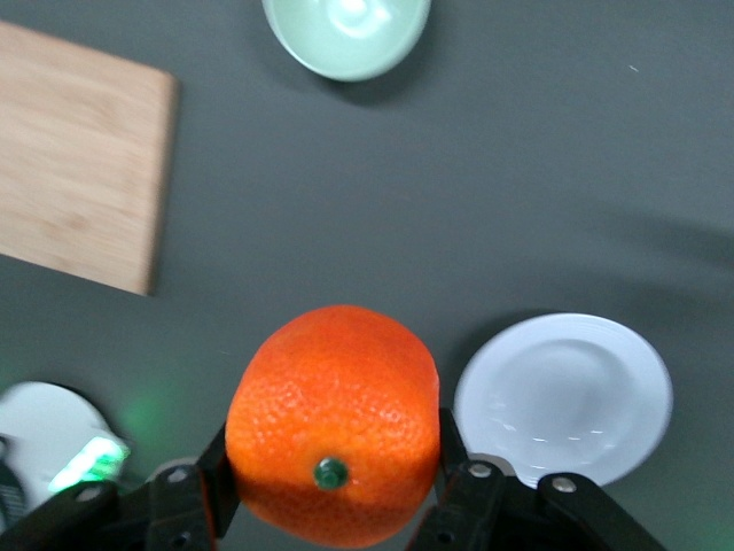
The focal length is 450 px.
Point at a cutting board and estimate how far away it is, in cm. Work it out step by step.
Pixel: (87, 115)
Endpoints: (62, 271), (90, 49)
Apparent size = sqrt((90 - 62)^2 + (271 - 49)^2) = 224 px
Physical size: about 23.8 cm
Distance = focal length * physical size / apparent size = 450 * 23.8 / 224 = 47.8 cm
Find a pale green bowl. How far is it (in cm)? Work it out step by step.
Pixel: (342, 39)
Endpoints: (280, 40), (416, 40)
Apparent size = 416 - 280 = 136 px
Physical size: about 11.5 cm
Distance = focal length * physical size / apparent size = 450 * 11.5 / 136 = 38.1 cm
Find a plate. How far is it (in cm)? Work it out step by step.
Pixel: (567, 393)
Endpoints: (454, 403), (672, 396)
Apparent size = sqrt((672 - 454)^2 + (403 - 396)^2) = 218 px
Physical size: about 22.4 cm
Distance = focal length * physical size / apparent size = 450 * 22.4 / 218 = 46.2 cm
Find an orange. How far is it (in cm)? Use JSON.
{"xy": [333, 433], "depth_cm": 11.6}
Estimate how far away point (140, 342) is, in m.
0.530
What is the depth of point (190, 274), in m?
0.499
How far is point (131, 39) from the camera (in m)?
0.433
